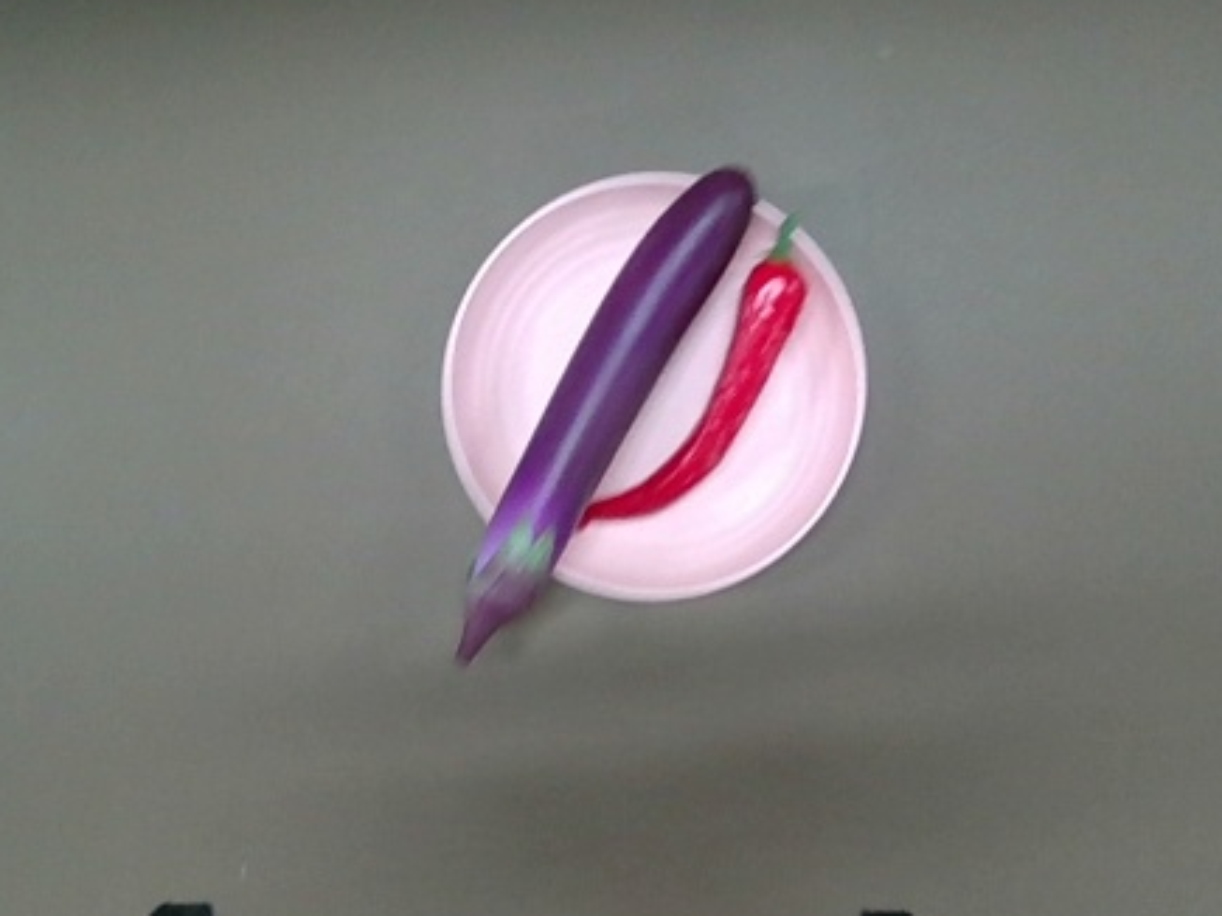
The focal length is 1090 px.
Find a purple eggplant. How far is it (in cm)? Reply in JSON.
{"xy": [686, 254], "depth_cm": 47.5}
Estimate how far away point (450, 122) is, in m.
0.532
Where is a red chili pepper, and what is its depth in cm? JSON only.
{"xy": [773, 296], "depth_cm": 49.2}
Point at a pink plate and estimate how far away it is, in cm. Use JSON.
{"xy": [540, 282], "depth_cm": 52.2}
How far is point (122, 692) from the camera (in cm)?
55.8
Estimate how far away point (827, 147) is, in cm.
52.2
